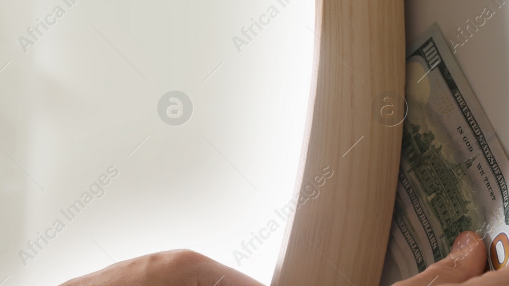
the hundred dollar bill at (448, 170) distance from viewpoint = 0.311m
